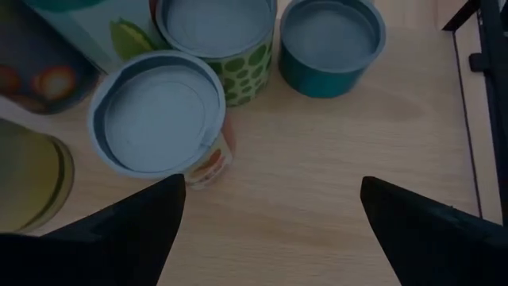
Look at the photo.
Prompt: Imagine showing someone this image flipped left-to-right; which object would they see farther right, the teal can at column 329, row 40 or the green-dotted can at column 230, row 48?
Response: The green-dotted can.

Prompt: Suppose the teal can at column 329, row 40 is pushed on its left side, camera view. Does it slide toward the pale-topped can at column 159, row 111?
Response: No.

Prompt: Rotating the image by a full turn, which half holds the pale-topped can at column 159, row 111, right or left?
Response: Left.

